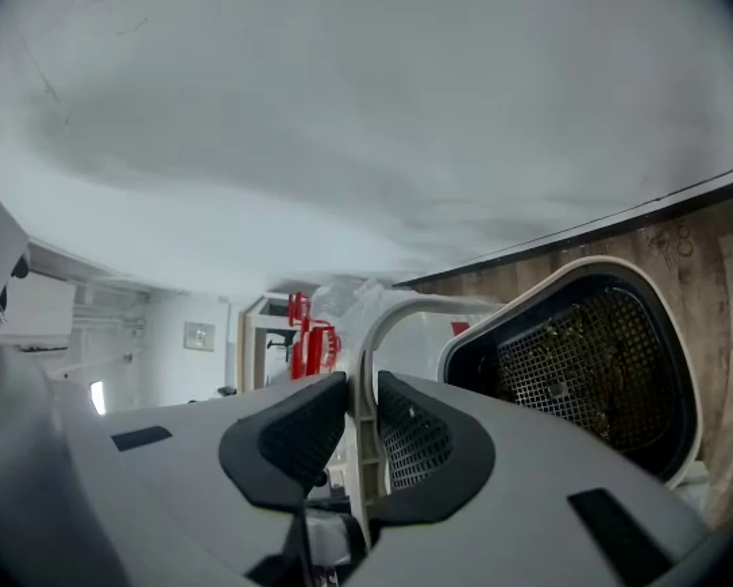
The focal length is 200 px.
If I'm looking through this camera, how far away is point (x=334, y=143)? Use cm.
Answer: About 16.8 centimeters.
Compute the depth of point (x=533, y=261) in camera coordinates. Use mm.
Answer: About 424 millimeters.
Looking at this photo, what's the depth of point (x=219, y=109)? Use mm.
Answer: About 111 millimeters.
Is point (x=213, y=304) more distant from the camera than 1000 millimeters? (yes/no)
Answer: Yes.
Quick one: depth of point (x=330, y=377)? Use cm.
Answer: About 10.4 centimeters.
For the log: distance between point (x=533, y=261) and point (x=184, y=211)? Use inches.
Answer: About 30.4 inches.
